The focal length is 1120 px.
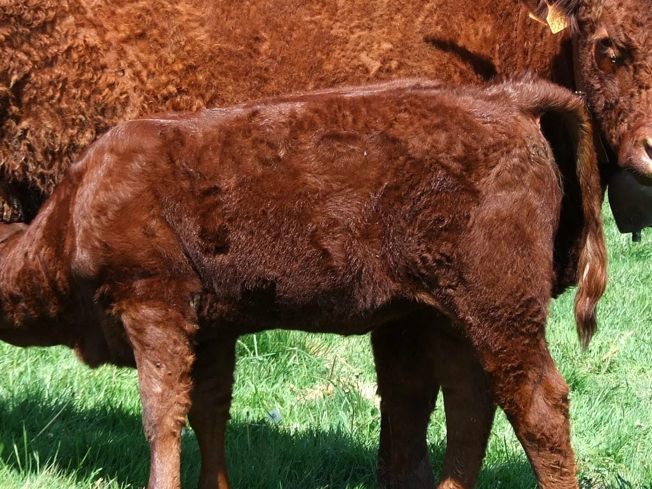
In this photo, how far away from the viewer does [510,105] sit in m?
4.52

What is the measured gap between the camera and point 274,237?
4.38 metres

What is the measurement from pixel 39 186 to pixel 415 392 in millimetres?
1987

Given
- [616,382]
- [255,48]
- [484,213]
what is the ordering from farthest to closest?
1. [616,382]
2. [255,48]
3. [484,213]

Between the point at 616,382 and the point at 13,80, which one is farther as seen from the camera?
the point at 616,382

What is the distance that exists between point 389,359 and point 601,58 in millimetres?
1657

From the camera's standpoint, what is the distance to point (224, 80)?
5121mm

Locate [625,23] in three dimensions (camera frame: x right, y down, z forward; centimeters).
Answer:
(129, -95, 480)

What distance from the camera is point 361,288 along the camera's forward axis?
4373 millimetres

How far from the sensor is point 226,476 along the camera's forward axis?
4.82m

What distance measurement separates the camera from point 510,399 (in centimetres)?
435

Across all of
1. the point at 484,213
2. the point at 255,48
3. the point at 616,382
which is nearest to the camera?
the point at 484,213

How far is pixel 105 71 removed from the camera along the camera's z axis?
16.5 ft

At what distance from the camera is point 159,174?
14.7 feet

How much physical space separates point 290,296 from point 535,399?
1.04 meters

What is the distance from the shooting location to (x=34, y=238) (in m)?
4.87

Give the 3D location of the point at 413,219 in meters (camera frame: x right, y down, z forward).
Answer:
(0.34, -0.10, 4.29)

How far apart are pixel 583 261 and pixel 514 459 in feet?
4.73

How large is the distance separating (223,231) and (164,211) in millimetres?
252

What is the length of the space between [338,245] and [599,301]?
13.9 feet

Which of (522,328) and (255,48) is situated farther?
(255,48)

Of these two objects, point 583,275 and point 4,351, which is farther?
point 4,351

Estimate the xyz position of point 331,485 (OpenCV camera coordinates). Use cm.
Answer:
(2, 114, 530)
